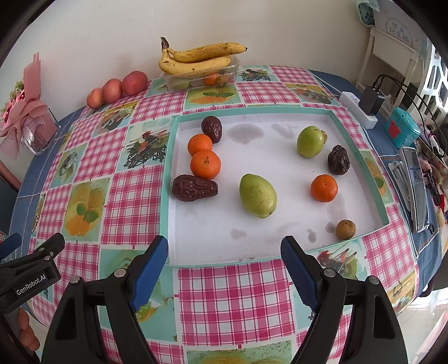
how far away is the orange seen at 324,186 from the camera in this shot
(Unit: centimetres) 18.4 centimetres
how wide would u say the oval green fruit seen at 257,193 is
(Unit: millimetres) 47 millimetres
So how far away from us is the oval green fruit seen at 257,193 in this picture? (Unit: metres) 0.178 metres
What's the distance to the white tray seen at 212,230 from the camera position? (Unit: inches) 7.8 inches
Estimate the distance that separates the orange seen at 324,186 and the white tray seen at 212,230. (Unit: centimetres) 14.7 centimetres
